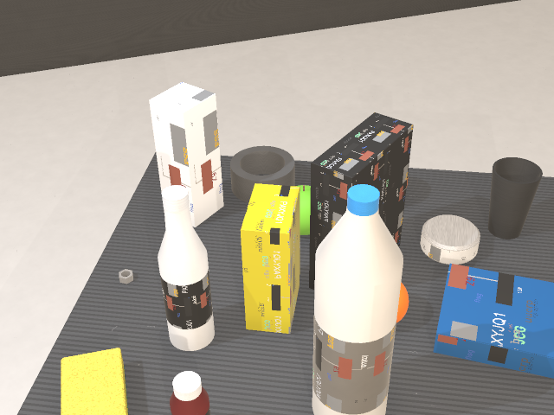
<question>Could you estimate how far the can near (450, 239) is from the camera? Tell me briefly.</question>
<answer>I'd say 1.05 meters.</answer>
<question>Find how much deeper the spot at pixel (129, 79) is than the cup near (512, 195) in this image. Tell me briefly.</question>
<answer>2.53 meters.</answer>
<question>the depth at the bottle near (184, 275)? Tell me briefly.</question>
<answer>Roughly 0.85 meters from the viewpoint.</answer>
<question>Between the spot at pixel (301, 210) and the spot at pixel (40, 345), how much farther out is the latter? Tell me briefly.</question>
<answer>1.08 meters more distance.</answer>
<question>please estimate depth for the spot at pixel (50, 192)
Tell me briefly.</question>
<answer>Roughly 2.80 meters from the viewpoint.</answer>
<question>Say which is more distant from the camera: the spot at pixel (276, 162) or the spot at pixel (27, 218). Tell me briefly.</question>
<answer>My answer is the spot at pixel (27, 218).</answer>
